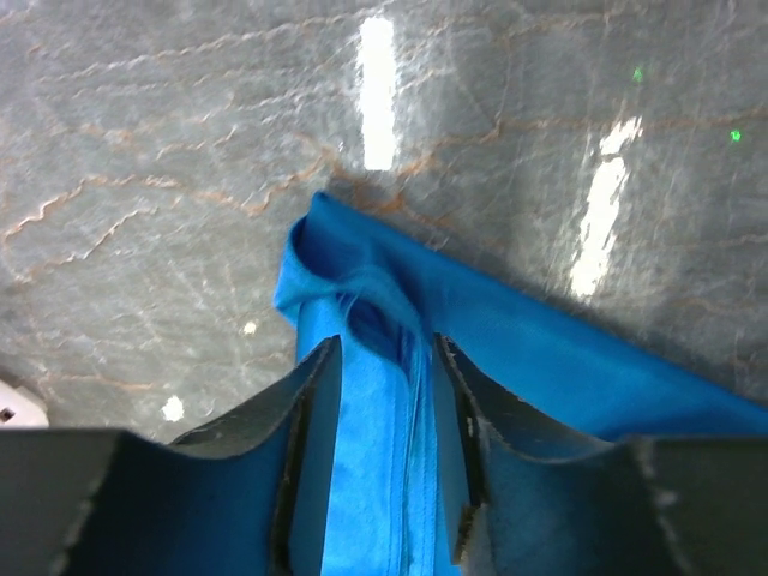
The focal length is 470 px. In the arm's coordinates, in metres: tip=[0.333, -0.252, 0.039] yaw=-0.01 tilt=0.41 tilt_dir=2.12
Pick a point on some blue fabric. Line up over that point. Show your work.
Blue fabric: pixel (361, 282)
Where the gripper would land: (399, 314)
Gap right in the picture ~ -0.012 m
Gap up in the picture ~ 0.014 m
Picture right, in the arm's axes = (cos(yaw), sin(yaw)) = (cos(-0.01), sin(-0.01)) = (1.000, -0.010)
Picture up, in the arm's axes = (-sin(yaw), cos(yaw)) = (0.010, 1.000)
Move = gap right * picture right + gap up * picture up = -0.012 * (1.000, -0.010) + 0.014 * (0.010, 1.000) = (-0.012, 0.014) m
Target = tip + move = (0.333, -0.252) + (-0.012, 0.014) = (0.321, -0.238) m
Length of the move = sqrt((-0.012)**2 + 0.014**2) = 0.018 m
Lined up before the move (within 0.02 m)? 0.018 < 0.02, so yes
